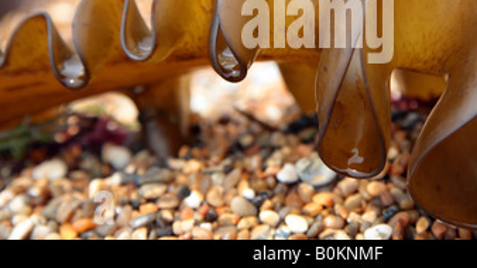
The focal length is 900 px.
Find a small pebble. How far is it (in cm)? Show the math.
Position in the image: (315, 171)
Edge pixels: (295, 162), (333, 179)
Size in the image = √((333 - 295)² + (179 - 162)²) = 42 px
Real size ≈ 1.2 cm
Distance from the camera = focal length × real size / size in the image = 900 × 1.2 / 42 = 25.7 cm
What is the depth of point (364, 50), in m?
0.212
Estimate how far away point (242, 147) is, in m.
0.283
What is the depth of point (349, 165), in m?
0.224
